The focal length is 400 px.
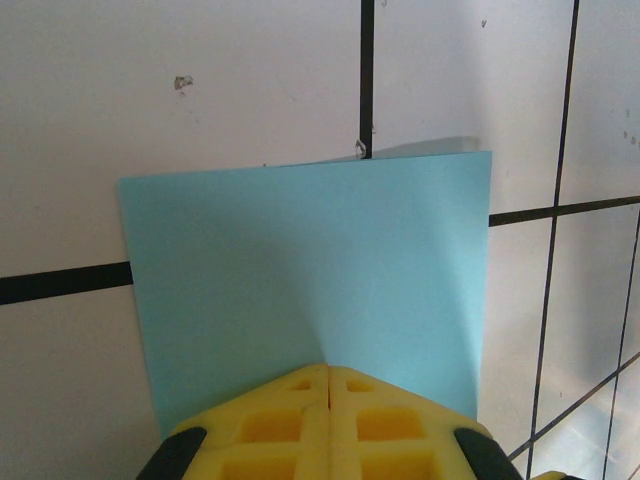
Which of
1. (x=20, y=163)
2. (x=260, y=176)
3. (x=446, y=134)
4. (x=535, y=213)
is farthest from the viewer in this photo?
(x=535, y=213)

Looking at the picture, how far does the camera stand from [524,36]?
0.404 ft

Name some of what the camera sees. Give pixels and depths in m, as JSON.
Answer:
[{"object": "small dark scuff", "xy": [182, 82], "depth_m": 0.066}]

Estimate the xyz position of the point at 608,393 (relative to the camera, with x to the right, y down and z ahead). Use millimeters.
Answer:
(165, 86, 223)

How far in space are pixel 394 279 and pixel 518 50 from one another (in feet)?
0.277

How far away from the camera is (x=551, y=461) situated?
188mm

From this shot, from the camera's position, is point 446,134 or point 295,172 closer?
point 295,172

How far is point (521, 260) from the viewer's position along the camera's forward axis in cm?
14.2

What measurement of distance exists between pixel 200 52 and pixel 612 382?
27.2cm

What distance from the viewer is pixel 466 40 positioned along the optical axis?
0.107 metres

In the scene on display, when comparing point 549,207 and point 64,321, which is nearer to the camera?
point 64,321

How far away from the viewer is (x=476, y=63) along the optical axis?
111mm

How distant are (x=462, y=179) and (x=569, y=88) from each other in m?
0.074

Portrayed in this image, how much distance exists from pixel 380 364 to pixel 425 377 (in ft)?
0.067

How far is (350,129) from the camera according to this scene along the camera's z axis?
0.290 ft

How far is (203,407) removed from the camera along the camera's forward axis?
77 millimetres

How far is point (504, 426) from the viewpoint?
15.4 cm

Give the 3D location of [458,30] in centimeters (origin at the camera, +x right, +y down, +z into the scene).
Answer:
(3.7, -5.7, 10.5)
